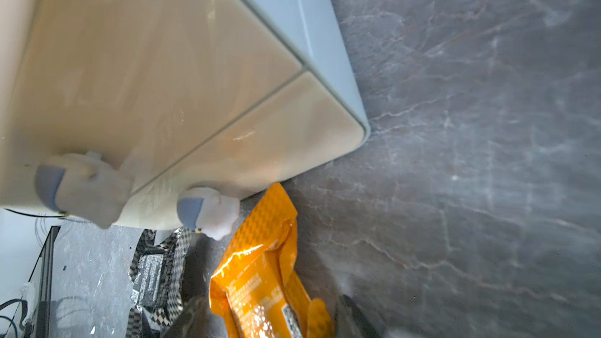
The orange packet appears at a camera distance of 95 millimetres.
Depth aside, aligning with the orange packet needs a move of 3 millimetres right and 7 millimetres down.
